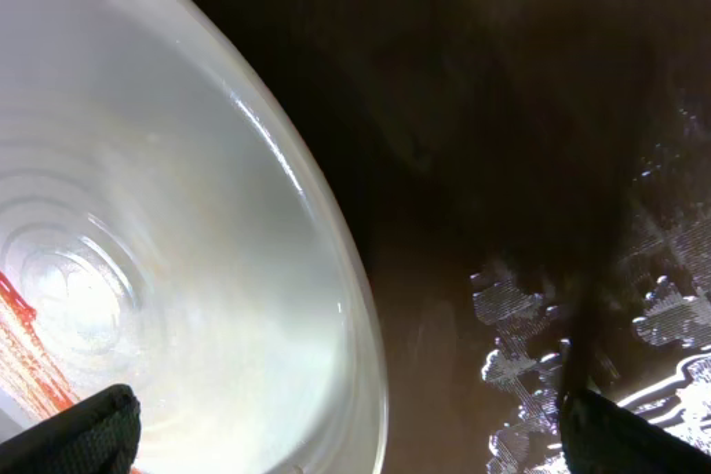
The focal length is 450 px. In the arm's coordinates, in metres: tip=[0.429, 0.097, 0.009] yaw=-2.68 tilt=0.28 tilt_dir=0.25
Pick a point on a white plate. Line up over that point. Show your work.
White plate: at (188, 248)
Going straight down, the gripper lands at: (365, 368)
Error right in the picture ≈ -0.048 m
Error up in the picture ≈ 0.025 m
Picture right, in the arm's axes = (cos(yaw), sin(yaw)) = (cos(-2.68), sin(-2.68)) = (-0.895, -0.445)
Picture up, in the arm's axes = (-sin(yaw), cos(yaw)) = (0.445, -0.895)
Move = error right × picture right + error up × picture up = -0.048 × (-0.895, -0.445) + 0.025 × (0.445, -0.895) = (0.054, -0.001) m
Goal = tip + move = (0.429, 0.097) + (0.054, -0.001) = (0.483, 0.096) m
Distance to move = √(0.054² + (-0.001)²) = 0.054 m
Lined up before the move (within 0.02 m)? 0.054 ≥ 0.02, so no
